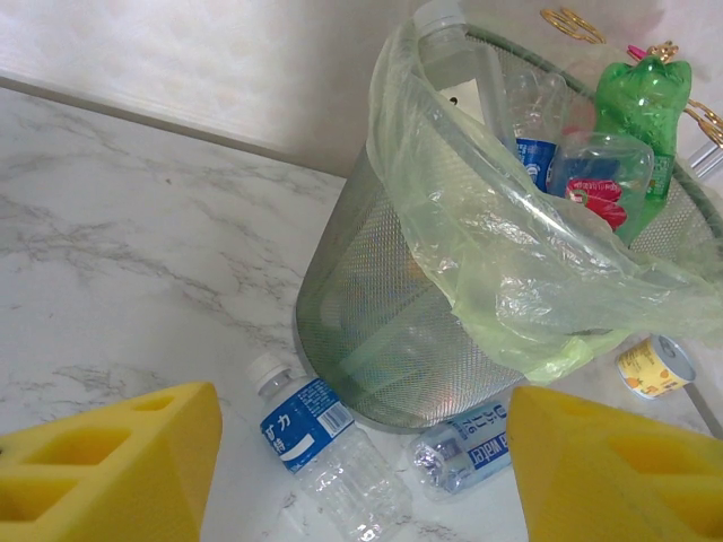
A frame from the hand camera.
From the camera's viewpoint, the farther of the spot at (515, 203) and the spot at (416, 178) is the spot at (416, 178).
Straight-line distance, the spot at (549, 359) to the spot at (416, 178): 6.0 in.
The spot at (205, 462) is at a depth of 3.5 in.
Comparing the spot at (549, 359) and the spot at (168, 405), the more distant object is the spot at (549, 359).
Depth-wise, of the spot at (440, 173) and the spot at (253, 32), the nearer is the spot at (440, 173).
The direct distance between the spot at (440, 173) and the spot at (515, 203) works out to 1.6 in.
